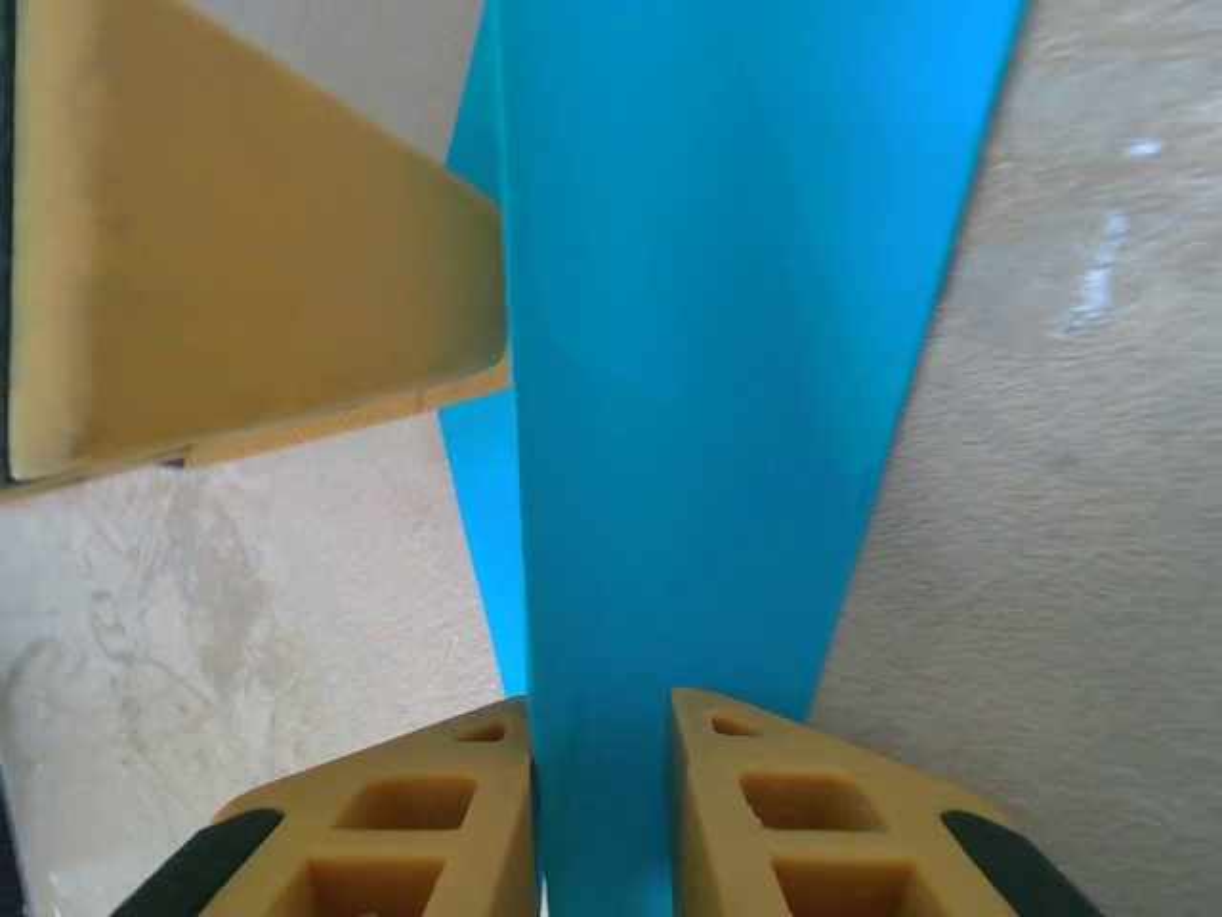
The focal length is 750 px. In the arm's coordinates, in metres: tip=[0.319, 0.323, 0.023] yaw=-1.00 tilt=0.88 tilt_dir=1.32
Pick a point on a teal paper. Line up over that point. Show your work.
Teal paper: pixel (736, 180)
Going straight down, the gripper lands at: (612, 725)
Gap right in the image ≈ 0.021 m
Gap up in the image ≈ 0.065 m
Image right, in the arm's axes = (cos(yaw), sin(yaw)) = (cos(-1.00), sin(-1.00)) = (0.540, -0.841)
Image up, in the arm's axes = (-sin(yaw), cos(yaw)) = (0.841, 0.540)
Move = gap right × image right + gap up × image up = 0.021 × (0.540, -0.841) + 0.065 × (0.841, 0.540) = (0.066, 0.017) m
Goal = tip + move = (0.319, 0.323) + (0.066, 0.017) = (0.385, 0.340) m
Distance to move = √(0.066² + 0.017²) = 0.068 m
Lined up already (within 0.02 m)? 0.068 ≥ 0.02, so no
